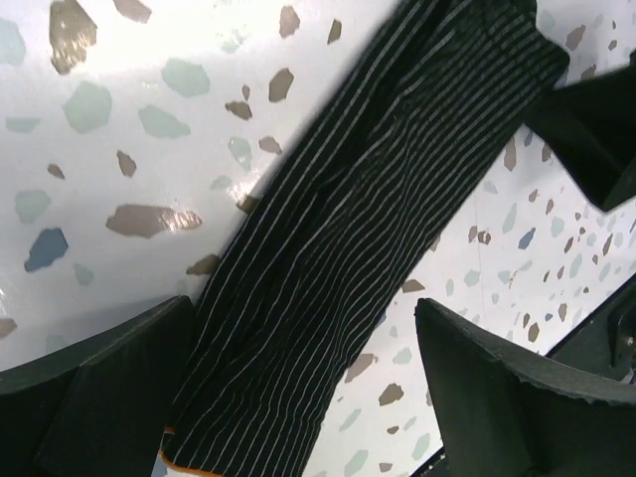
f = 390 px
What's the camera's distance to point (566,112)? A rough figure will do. 0.19 meters.
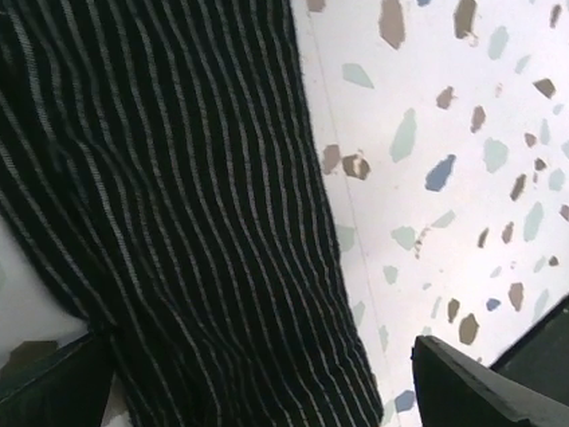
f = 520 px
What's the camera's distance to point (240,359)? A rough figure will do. 0.16 meters.
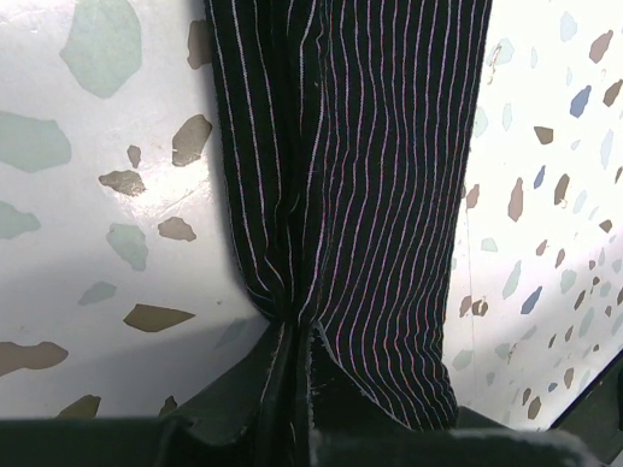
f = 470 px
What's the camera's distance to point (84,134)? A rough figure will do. 0.10 meters.
